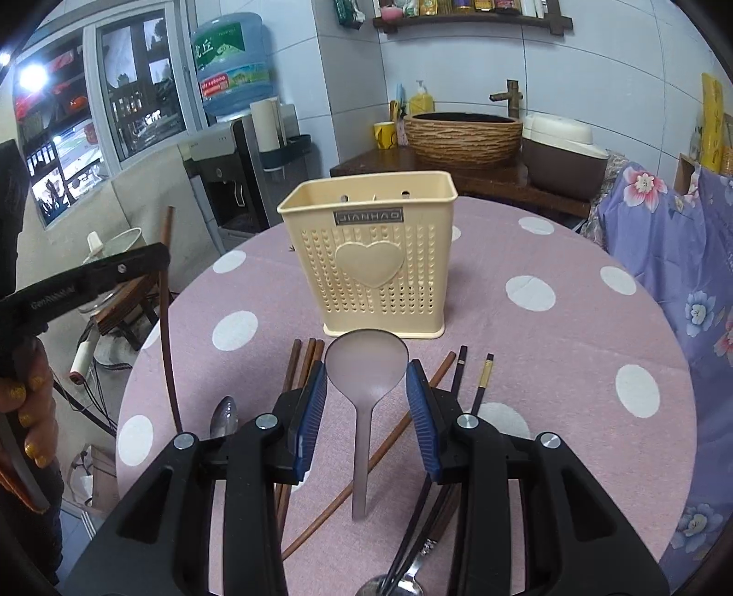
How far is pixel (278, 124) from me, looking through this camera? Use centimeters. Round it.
It's 70 cm away.
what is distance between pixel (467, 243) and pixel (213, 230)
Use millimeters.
Around 1038 mm.
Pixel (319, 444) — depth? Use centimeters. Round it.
Its depth is about 22 cm.
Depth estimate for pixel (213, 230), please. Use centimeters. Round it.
I'd estimate 105 cm.
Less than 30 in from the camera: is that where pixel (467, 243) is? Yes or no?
yes
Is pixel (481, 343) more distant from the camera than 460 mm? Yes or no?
no
